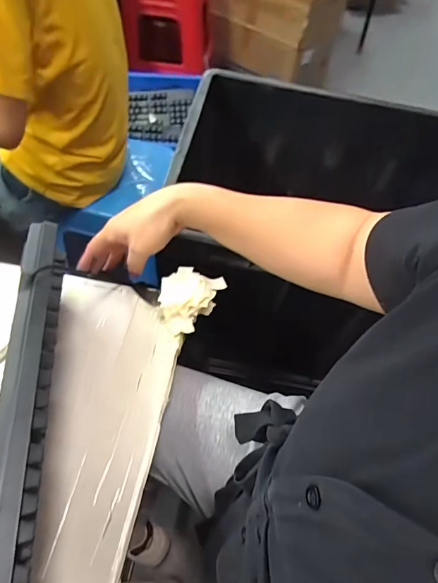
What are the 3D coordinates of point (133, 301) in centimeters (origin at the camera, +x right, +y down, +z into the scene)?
(-11.8, 1.9, 53.6)

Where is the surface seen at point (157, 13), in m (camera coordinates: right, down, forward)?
(-0.256, -1.090, 1.786)

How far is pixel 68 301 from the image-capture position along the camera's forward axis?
52.3 cm

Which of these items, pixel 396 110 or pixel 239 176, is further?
pixel 239 176

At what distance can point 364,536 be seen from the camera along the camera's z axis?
0.539ft

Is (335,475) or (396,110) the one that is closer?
(335,475)

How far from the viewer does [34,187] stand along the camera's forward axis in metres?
0.895

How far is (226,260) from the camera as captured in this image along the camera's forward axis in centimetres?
57.4

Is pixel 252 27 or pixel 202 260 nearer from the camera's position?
pixel 202 260

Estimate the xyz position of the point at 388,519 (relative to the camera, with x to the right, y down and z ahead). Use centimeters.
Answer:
(7.3, 10.0, 15.9)

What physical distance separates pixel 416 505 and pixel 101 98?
815 mm

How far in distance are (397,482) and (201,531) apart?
1.228 ft

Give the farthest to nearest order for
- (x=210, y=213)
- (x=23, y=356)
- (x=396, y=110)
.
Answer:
(x=396, y=110)
(x=210, y=213)
(x=23, y=356)

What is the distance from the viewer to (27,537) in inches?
10.12

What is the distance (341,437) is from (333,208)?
0.289 meters

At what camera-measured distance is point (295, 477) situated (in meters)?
0.224

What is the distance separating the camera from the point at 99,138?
2.775 ft

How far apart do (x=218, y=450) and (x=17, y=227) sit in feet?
2.534

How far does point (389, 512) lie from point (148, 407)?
324 millimetres

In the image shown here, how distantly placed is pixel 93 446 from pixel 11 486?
0.151 meters

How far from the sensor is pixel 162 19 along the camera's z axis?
1.836 meters

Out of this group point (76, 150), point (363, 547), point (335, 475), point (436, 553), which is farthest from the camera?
point (76, 150)

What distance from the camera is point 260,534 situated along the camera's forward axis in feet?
0.902
